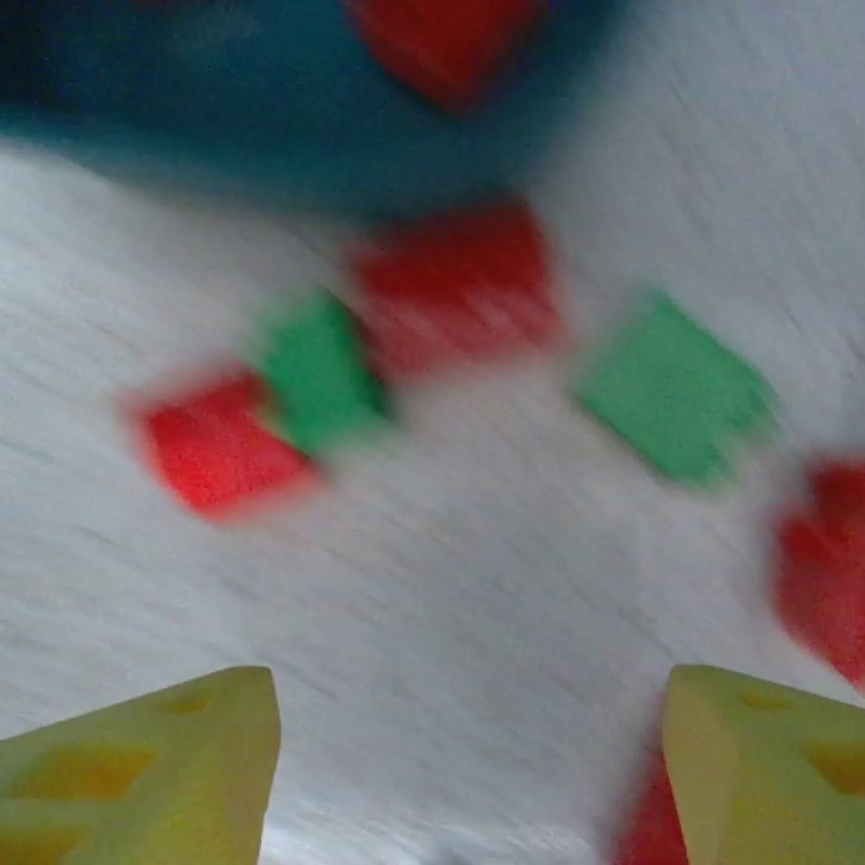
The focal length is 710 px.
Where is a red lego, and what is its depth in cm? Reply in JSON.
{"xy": [213, 449], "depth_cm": 16.2}
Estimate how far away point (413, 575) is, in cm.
18.4
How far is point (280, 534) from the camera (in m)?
0.188
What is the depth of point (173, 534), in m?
0.191
